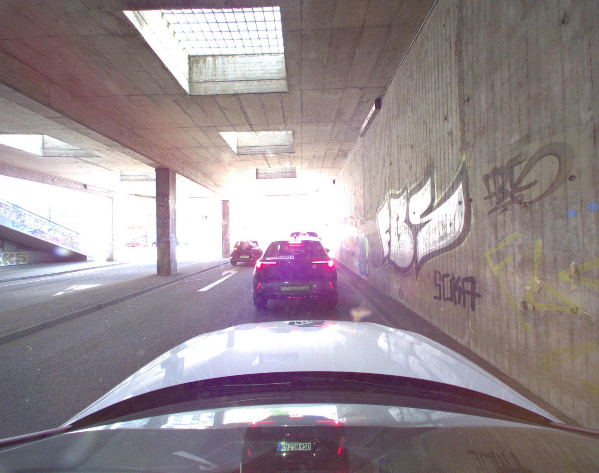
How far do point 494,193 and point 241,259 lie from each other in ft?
35.6

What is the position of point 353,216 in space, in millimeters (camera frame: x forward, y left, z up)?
(8896, -1968, 714)

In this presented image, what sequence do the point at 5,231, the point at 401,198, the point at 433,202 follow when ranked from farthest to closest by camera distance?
the point at 5,231, the point at 401,198, the point at 433,202

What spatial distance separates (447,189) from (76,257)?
857 inches

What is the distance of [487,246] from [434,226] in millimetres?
1030

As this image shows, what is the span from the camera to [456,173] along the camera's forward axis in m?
2.94

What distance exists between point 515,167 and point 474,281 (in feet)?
4.27

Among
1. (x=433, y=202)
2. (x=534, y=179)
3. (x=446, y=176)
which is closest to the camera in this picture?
(x=534, y=179)

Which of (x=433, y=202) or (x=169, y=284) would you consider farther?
(x=169, y=284)

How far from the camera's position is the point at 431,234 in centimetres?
354

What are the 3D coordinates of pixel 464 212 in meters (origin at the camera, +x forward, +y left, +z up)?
(2.82, -2.02, 0.28)

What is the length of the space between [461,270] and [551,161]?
1503 millimetres

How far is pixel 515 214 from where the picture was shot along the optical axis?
2.16m

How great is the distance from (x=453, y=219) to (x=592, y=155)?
1505 millimetres

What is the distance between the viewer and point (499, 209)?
7.59ft

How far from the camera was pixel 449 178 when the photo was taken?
309 centimetres

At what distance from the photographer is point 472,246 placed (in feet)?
8.85

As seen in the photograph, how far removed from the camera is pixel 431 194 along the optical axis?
353 cm

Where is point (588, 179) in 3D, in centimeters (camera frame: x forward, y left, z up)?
(161, -204, 39)

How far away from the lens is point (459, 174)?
2.89 meters

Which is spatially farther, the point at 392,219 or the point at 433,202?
the point at 392,219

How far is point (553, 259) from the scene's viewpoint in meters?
1.83

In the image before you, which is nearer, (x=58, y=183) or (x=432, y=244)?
(x=432, y=244)
